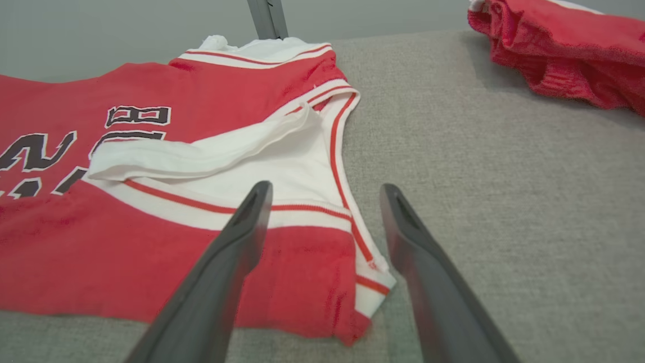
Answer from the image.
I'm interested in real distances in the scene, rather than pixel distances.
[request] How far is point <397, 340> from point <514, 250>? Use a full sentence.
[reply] The straight-line distance between point <397, 340> and point <514, 250> is 6.8cm.
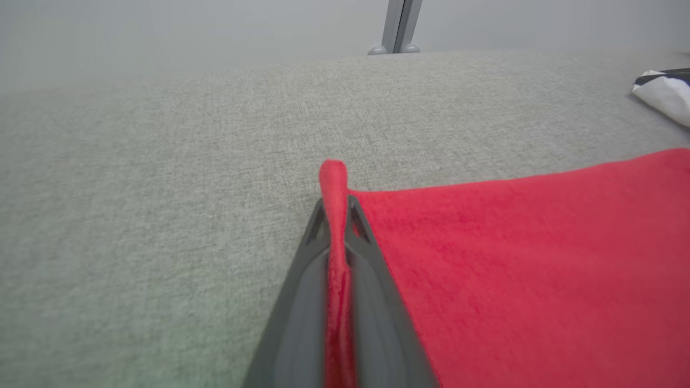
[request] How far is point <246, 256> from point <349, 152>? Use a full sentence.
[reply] The straight-line distance between point <246, 256> and point <349, 152> is 6.8cm.
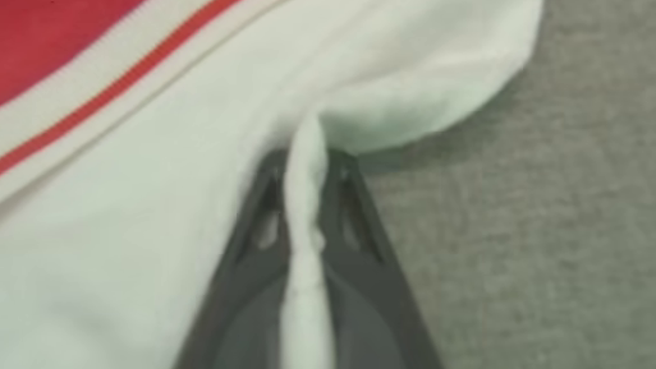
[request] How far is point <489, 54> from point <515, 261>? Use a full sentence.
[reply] The straight-line distance between point <489, 54> and point <515, 261> is 3.7cm.
